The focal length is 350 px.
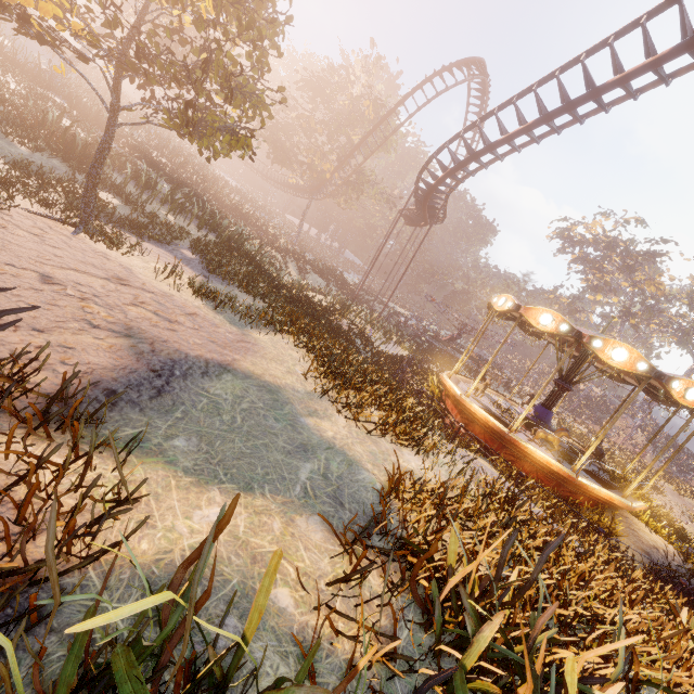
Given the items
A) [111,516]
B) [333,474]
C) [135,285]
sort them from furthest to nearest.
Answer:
1. [135,285]
2. [333,474]
3. [111,516]

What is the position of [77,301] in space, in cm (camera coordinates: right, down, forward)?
(-379, -63, 488)

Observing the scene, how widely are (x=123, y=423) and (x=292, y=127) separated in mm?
41779

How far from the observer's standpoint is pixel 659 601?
7281 mm

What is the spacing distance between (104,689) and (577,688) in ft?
9.88

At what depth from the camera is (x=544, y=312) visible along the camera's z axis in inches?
419

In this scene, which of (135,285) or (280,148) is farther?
(280,148)

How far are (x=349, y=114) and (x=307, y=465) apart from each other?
42.4m

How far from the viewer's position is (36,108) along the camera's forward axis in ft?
45.4

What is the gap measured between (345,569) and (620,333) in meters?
63.3

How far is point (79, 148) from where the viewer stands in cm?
1146

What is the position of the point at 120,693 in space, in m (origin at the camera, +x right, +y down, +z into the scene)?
(-0.84, 1.29, 1.29)

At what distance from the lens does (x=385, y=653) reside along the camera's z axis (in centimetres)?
231

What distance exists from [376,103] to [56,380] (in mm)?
40779

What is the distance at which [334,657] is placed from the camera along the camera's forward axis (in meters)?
2.36

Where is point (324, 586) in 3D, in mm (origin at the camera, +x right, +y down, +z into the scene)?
(-180, 1937, 2811)

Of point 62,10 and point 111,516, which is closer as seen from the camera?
point 111,516

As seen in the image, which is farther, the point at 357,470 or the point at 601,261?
the point at 601,261

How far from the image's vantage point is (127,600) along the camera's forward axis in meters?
2.06

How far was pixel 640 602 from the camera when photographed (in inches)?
204

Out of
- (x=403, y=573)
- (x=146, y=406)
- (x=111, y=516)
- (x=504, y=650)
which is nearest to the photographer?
(x=111, y=516)

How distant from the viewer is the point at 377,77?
75.3m

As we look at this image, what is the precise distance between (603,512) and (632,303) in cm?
5070
